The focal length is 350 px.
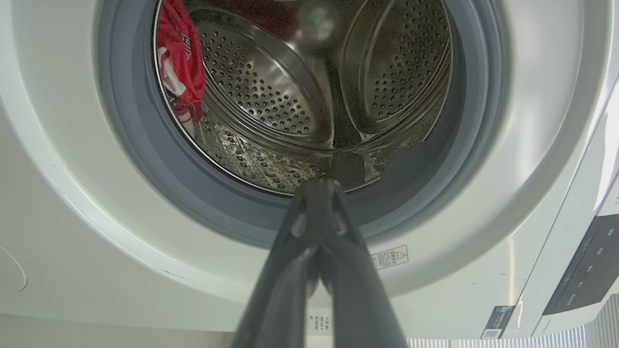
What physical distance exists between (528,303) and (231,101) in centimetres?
59.9

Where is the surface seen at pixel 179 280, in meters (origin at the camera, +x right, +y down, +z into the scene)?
(-0.147, 0.121, 0.409)

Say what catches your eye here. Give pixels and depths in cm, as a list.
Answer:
- clothes (180, 60): 41.1 cm

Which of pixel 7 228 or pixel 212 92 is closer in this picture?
pixel 7 228

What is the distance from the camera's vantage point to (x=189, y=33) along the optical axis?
0.43m

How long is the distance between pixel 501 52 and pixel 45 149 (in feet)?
1.34

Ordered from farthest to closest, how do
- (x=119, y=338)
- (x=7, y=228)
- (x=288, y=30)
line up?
(x=119, y=338), (x=288, y=30), (x=7, y=228)

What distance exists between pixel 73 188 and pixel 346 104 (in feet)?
1.61

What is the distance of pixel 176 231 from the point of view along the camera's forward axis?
39.7cm

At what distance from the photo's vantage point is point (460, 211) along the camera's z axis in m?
0.35

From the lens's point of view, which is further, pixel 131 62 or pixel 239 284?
pixel 239 284

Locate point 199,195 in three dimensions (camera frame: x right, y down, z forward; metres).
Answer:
(-0.113, 0.023, 0.373)

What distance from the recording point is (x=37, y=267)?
1.383 ft

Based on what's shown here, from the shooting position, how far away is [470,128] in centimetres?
29.9

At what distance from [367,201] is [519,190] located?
0.504ft

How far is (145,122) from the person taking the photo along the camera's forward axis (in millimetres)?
339

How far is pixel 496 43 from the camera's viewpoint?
259 mm

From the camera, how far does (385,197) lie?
15.25 inches
